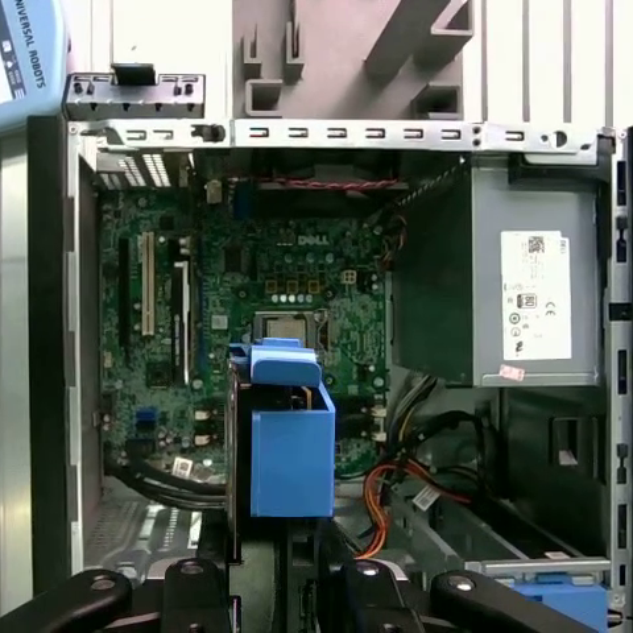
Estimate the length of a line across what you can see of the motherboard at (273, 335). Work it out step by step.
Real size ≈ 24.3 cm
Edges: (102, 335), (385, 335)
Size in pixels = 385 - 102 = 283 px
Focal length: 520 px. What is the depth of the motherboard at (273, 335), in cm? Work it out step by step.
Depth = focal length × real size / size in pixels = 520 × 24.3 / 283 = 44.7 cm
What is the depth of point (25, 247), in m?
0.455
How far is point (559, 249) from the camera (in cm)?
31.3
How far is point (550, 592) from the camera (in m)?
0.301
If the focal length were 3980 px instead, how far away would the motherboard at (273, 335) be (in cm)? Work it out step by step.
Depth = focal length × real size / size in pixels = 3980 × 24.3 / 283 = 341.7 cm
